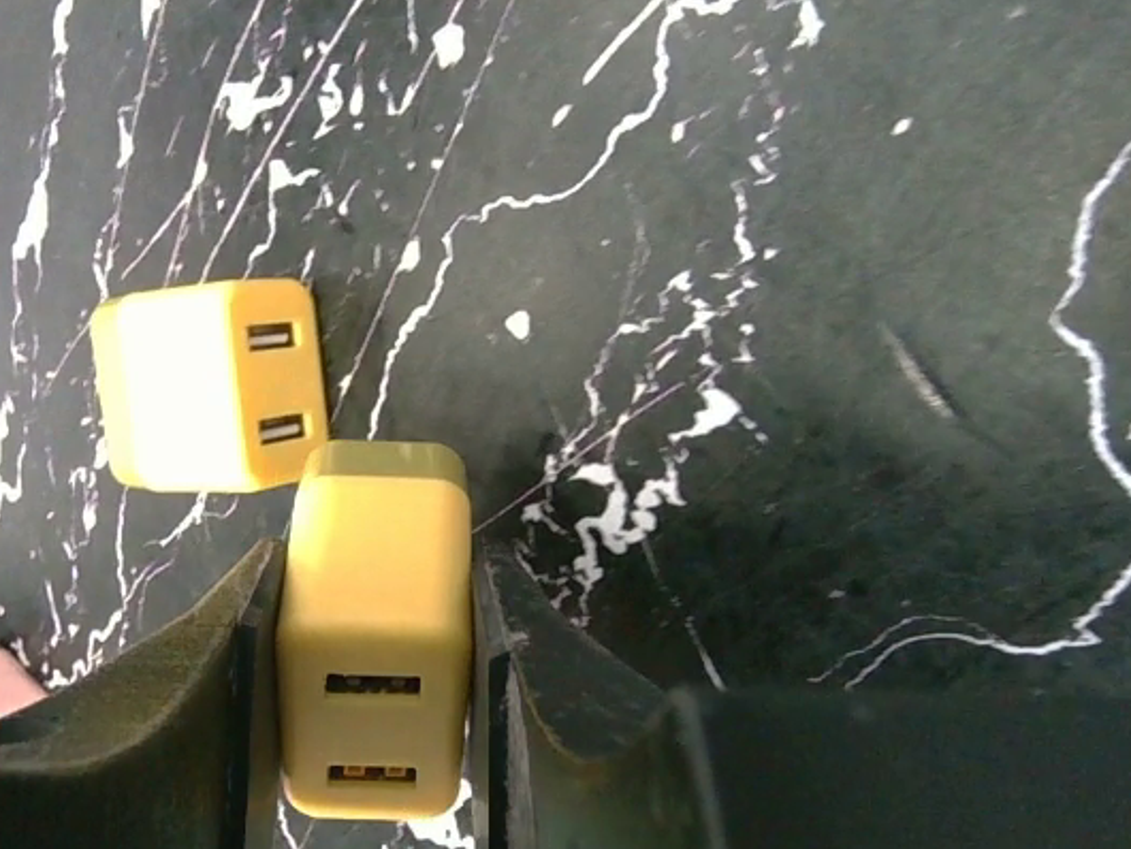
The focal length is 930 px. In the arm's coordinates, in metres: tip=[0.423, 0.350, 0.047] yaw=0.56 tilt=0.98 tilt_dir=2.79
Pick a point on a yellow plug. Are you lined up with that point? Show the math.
Yellow plug: at (374, 621)
Spot straight below the gripper: (481, 529)
Gap right in the picture: about 0.022 m, ignoring height (the point only appears left of the landing spot because of the viewpoint)
Gap up in the picture: about 0.001 m
Picture right, in the arm's axes = (cos(yaw), sin(yaw)) = (cos(0.56), sin(0.56)) = (0.847, 0.531)
Picture up, in the arm's axes = (-sin(yaw), cos(yaw)) = (-0.531, 0.847)
Move = gap right * picture right + gap up * picture up = 0.022 * (0.847, 0.531) + 0.001 * (-0.531, 0.847) = (0.018, 0.013) m
Target = tip + move = (0.423, 0.350) + (0.018, 0.013) = (0.441, 0.363) m
Distance to move = sqrt(0.018^2 + 0.013^2) = 0.022 m
Lined up (within 0.02 m)? 0.022 >= 0.02, so no
